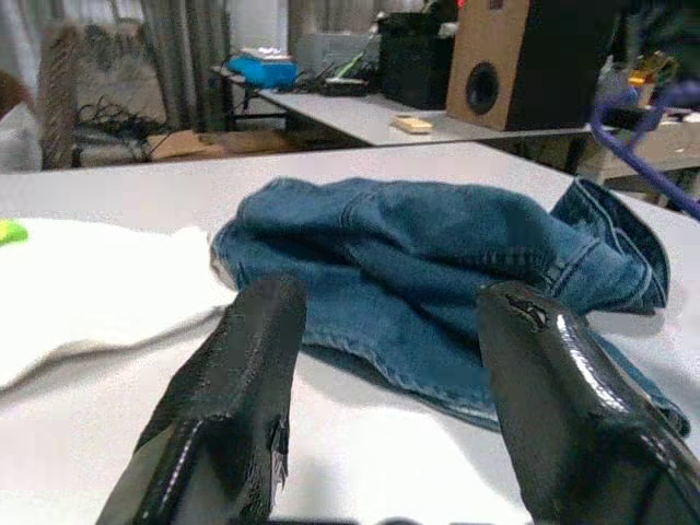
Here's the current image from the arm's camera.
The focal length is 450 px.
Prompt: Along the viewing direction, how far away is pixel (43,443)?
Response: 24.0 centimeters.

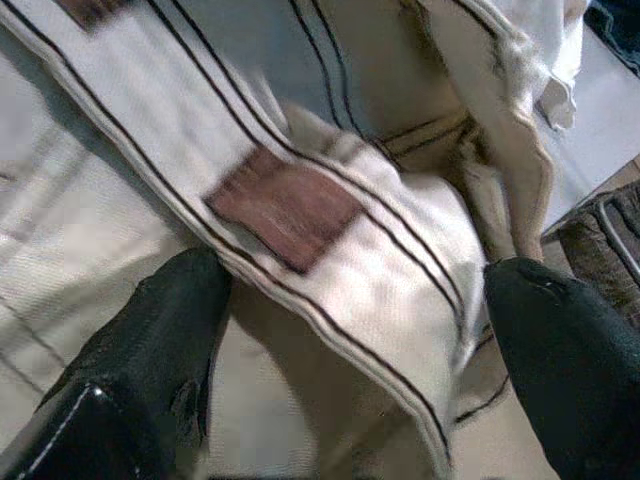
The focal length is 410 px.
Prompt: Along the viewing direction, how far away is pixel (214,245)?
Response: 9.3 centimeters.

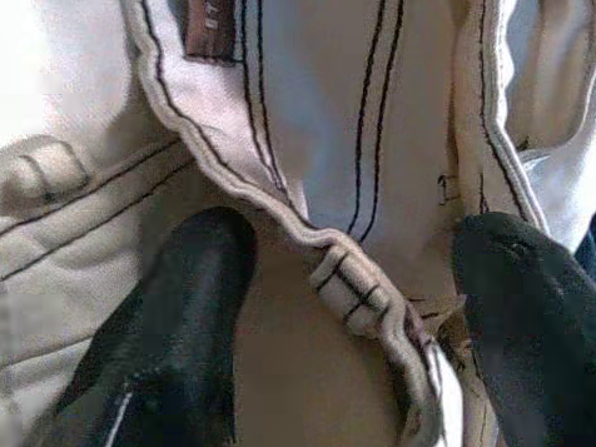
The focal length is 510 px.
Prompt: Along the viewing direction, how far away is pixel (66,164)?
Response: 9.0 centimeters.

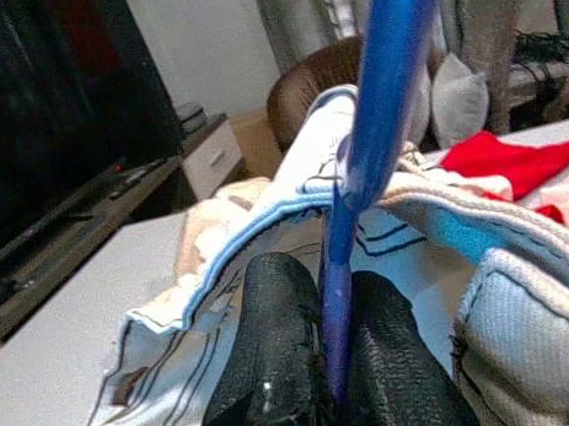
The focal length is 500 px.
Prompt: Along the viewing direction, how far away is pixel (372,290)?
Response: 8.0 centimeters.

